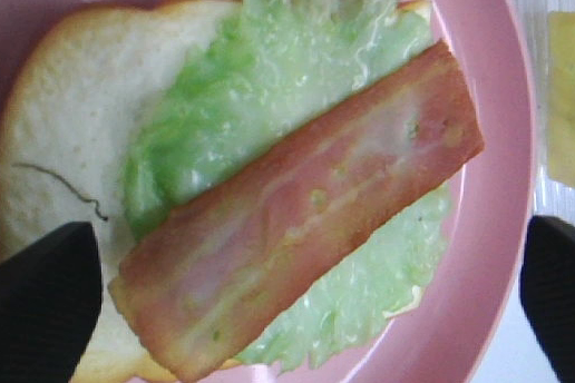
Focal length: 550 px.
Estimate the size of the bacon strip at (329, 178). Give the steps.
Physical size: about 12.6 cm
Edges: (139, 337), (459, 70)
Apparent size = sqrt((459 - 139)^2 + (337 - 70)^2) = 417 px
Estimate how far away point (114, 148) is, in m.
0.13
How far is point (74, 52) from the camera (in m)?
0.12
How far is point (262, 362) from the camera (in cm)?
15.6
